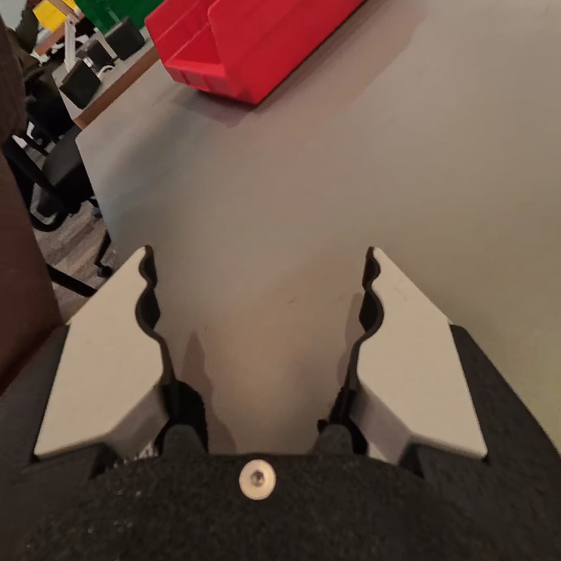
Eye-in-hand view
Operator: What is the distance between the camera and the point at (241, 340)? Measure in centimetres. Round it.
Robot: 20
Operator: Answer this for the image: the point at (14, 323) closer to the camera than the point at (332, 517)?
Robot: no
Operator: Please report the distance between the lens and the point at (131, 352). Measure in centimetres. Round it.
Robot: 8
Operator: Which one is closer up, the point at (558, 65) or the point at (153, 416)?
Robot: point at (153, 416)
